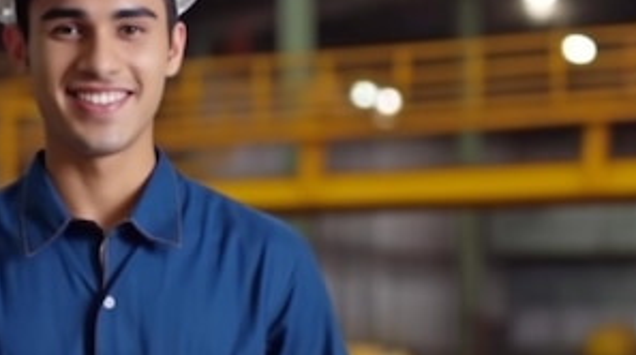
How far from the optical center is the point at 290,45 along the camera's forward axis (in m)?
18.4

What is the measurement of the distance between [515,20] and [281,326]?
2393cm

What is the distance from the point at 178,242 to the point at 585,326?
29129 millimetres

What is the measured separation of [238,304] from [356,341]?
28.6 meters

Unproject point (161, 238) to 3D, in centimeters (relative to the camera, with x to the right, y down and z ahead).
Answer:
(-21, 8, 238)

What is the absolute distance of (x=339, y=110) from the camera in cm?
1861

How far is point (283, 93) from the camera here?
1845 centimetres

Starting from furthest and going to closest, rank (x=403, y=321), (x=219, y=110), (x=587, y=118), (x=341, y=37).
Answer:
(x=403, y=321) > (x=341, y=37) > (x=219, y=110) > (x=587, y=118)

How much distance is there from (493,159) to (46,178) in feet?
94.3

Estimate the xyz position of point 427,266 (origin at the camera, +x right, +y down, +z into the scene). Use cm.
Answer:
(203, 166, 3278)

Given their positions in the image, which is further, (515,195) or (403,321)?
(403,321)

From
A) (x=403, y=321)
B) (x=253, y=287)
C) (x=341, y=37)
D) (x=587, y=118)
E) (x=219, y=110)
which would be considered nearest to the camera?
(x=253, y=287)

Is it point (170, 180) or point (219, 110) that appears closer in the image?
point (170, 180)

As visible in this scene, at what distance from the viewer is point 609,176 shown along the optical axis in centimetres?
1564

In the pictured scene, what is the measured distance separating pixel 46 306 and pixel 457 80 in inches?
797

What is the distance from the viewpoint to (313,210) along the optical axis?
1718cm

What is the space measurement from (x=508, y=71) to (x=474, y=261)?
9159 millimetres

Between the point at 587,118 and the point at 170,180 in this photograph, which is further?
the point at 587,118

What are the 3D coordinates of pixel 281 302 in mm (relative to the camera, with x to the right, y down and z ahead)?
(-50, 172, 2413)

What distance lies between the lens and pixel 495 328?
31.4 meters

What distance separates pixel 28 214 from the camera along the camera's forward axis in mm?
2406

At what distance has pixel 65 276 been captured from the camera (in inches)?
93.5

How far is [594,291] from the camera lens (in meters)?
31.5
